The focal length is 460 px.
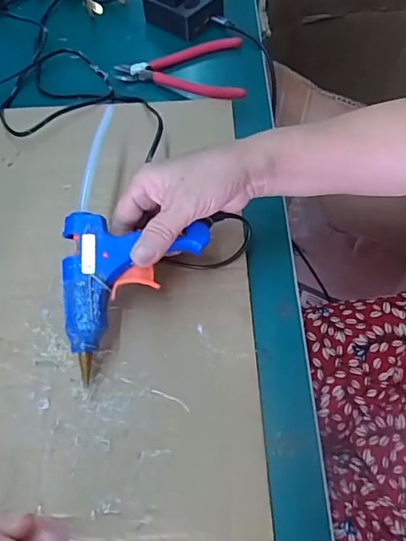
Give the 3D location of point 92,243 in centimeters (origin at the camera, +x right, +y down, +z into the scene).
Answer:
(-8.1, -2.0, 33.9)

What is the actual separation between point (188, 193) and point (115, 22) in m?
0.42

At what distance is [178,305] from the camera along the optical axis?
1.240 feet

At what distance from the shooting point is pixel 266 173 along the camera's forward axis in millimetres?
347

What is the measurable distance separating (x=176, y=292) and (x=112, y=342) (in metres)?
0.07

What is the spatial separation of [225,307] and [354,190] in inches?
5.98

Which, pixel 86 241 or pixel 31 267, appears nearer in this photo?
pixel 86 241

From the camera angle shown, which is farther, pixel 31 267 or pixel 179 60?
pixel 179 60

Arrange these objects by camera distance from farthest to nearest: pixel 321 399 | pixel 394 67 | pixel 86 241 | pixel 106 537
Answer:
pixel 394 67 → pixel 321 399 → pixel 86 241 → pixel 106 537

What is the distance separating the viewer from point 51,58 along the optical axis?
56.5cm

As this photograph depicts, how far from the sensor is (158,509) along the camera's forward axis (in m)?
0.30

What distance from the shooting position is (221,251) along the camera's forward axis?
0.40 meters

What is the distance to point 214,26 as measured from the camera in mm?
575

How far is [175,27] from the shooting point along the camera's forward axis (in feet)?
1.88

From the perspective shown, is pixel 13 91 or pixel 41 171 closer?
pixel 41 171

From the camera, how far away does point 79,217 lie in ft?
1.13

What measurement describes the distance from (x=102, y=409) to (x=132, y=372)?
33 millimetres

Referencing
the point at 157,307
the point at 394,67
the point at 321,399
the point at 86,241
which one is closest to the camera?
the point at 86,241

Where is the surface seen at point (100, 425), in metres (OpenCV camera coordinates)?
(-0.073, 0.109, 0.331)

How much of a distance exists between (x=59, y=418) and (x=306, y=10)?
0.93m

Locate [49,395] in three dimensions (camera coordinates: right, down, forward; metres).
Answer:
(-0.113, 0.092, 0.346)

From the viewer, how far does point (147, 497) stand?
30.6 centimetres

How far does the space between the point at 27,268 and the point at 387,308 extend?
1.194ft
